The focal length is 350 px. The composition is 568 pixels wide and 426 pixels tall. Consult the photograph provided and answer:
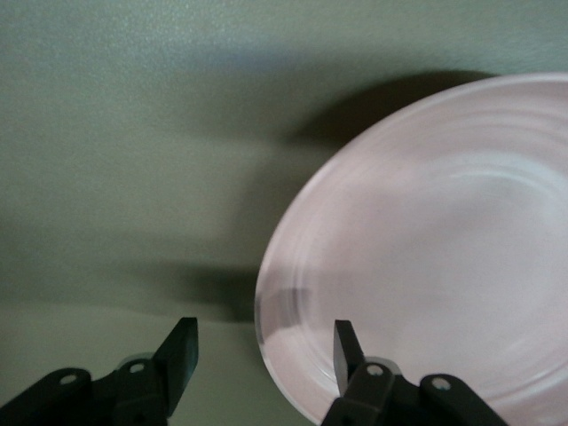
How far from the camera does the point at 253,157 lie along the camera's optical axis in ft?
0.476

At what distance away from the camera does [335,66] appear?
132 millimetres

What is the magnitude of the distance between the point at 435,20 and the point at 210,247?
0.130 metres

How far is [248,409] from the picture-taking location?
207 millimetres

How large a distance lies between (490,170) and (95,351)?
21.8 centimetres

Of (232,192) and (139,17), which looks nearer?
(139,17)

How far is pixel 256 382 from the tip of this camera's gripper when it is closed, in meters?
0.047

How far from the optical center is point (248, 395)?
0.662ft

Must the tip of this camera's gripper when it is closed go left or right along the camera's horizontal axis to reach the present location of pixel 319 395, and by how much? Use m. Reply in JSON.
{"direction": "right", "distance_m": 0.028}

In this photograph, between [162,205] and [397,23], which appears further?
[162,205]

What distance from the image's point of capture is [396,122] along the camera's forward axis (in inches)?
4.60

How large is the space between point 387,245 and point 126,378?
11.8 centimetres

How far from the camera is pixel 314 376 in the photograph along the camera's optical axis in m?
0.179

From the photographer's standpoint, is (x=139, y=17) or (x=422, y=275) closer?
(x=139, y=17)

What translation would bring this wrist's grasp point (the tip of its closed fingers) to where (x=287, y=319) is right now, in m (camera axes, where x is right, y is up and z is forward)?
(0.011, 0.012, 0.004)

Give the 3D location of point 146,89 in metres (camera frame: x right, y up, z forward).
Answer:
(-0.055, 0.050, 0.133)

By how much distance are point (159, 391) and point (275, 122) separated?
0.337 feet

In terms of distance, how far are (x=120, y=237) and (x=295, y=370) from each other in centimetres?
10.6

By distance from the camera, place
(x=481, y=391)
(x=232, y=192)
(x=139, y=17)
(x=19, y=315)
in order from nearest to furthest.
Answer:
1. (x=139, y=17)
2. (x=232, y=192)
3. (x=19, y=315)
4. (x=481, y=391)

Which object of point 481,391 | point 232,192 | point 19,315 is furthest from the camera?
point 481,391

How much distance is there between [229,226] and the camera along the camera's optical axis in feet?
0.517

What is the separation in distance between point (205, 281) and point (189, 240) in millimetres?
24

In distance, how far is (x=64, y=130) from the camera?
13.9 centimetres

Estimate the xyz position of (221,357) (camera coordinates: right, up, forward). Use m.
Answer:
(-0.036, -0.077, 0.189)

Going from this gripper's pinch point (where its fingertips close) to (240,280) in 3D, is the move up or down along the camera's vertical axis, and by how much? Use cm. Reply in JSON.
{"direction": "up", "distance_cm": 3.1}

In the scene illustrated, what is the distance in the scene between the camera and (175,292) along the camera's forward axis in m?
0.172

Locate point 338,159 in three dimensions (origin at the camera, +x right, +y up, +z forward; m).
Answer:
(0.018, 0.020, 0.122)
